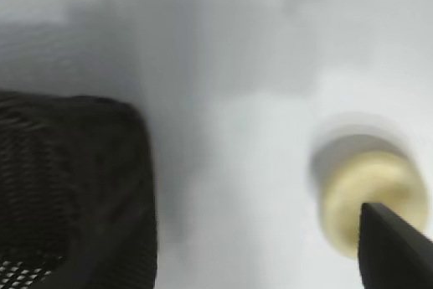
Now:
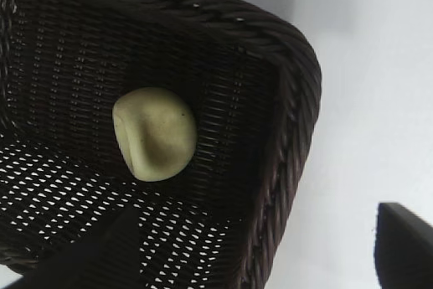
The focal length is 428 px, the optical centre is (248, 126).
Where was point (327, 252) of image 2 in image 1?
[237, 275]
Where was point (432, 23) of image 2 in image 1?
[267, 37]
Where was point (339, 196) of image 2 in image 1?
[232, 219]
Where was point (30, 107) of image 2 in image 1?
out of view
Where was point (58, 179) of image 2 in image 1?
out of view
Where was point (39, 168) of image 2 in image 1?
out of view
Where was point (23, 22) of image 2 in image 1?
out of view
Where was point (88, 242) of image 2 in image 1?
on the gripper
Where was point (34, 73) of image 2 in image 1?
out of view
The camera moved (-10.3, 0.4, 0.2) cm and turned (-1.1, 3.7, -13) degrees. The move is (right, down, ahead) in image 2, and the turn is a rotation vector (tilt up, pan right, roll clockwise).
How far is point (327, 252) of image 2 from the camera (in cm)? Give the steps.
Same point in image 1: (237, 275)
Lens distortion: small
With the camera's turn undone = (237, 275) rotated by (1.1, -3.7, 13) degrees = (177, 257)
Disparity in x = 177 - 327 = -150 px
Pixels from centre = 177 - 248 = -71 px
Depth = (focal length · move right - pixels from centre · move ahead) / disparity = (428 · (-10.3) - (-71) · 0.2) / (-150) = (-4408.4 - (-14.2)) / (-150) = -4394.2 / (-150) = 29.3 cm
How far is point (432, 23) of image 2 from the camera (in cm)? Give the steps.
Same point in image 1: (267, 37)
Lens distortion: small
With the camera's turn undone = (267, 37) rotated by (1.1, -3.7, 13) degrees = (260, 32)
Disparity in x = 260 - 432 = -172 px
Pixels from centre = 260 - 248 = 12 px
Depth = (focal length · move right - pixels from centre · move ahead) / disparity = (428 · (-10.3) - 12 · 0.2) / (-172) = (-4408.4 - 2.4) / (-172) = -4410.8 / (-172) = 25.6 cm
